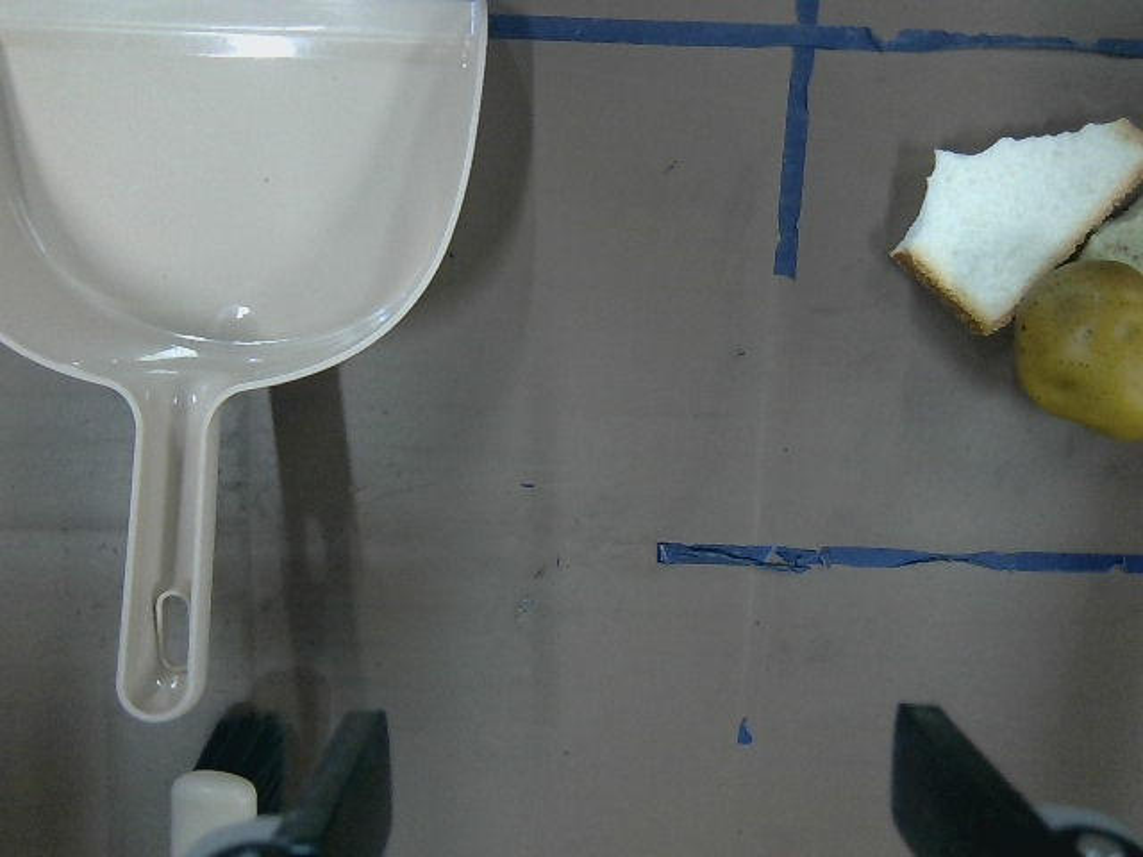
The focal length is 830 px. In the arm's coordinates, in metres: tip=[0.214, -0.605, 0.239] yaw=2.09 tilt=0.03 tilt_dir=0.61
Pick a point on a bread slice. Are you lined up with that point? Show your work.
Bread slice: pixel (1009, 209)
Spot straight below the gripper: (599, 488)
Error right in the image ≈ 0.184 m
Error up in the image ≈ 0.128 m
Image right, in the arm's axes = (cos(yaw), sin(yaw)) = (cos(2.09), sin(2.09)) = (-0.496, 0.868)
Image up, in the arm's axes = (-sin(yaw), cos(yaw)) = (-0.868, -0.496)
Move = error right × image right + error up × image up = 0.184 × (-0.496, 0.868) + 0.128 × (-0.868, -0.496) = (-0.202, 0.096) m
New position = tip + move = (0.214, -0.605) + (-0.202, 0.096) = (0.012, -0.509) m
Length of the move = √((-0.202)² + 0.096²) = 0.224 m
Lined up (within 0.02 m)? 0.224 ≥ 0.02, so no
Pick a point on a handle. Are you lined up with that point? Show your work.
Handle: pixel (165, 629)
Spot straight below the gripper: (599, 488)
Error right in the image ≈ -0.173 m
Error up in the image ≈ -0.038 m
Image right, in the arm's axes = (cos(yaw), sin(yaw)) = (cos(2.09), sin(2.09)) = (-0.496, 0.868)
Image up, in the arm's axes = (-sin(yaw), cos(yaw)) = (-0.868, -0.496)
Move = error right × image right + error up × image up = -0.173 × (-0.496, 0.868) + (-0.038) × (-0.868, -0.496) = (0.119, -0.131) m
New position = tip + move = (0.214, -0.605) + (0.119, -0.131) = (0.333, -0.736) m
Length of the move = √(0.119² + (-0.131)²) = 0.177 m
Lined up (within 0.02 m)? 0.177 ≥ 0.02, so no
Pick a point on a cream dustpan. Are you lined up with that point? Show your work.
Cream dustpan: pixel (233, 179)
Spot straight below the gripper: (599, 488)
Error right in the image ≈ -0.164 m
Error up in the image ≈ 0.147 m
Image right, in the arm's axes = (cos(yaw), sin(yaw)) = (cos(2.09), sin(2.09)) = (-0.496, 0.868)
Image up, in the arm's axes = (-sin(yaw), cos(yaw)) = (-0.868, -0.496)
Move = error right × image right + error up × image up = -0.164 × (-0.496, 0.868) + 0.147 × (-0.868, -0.496) = (-0.046, -0.215) m
New position = tip + move = (0.214, -0.605) + (-0.046, -0.215) = (0.168, -0.820) m
Length of the move = √((-0.046)² + (-0.215)²) = 0.220 m
Lined up (within 0.02 m)? 0.220 ≥ 0.02, so no
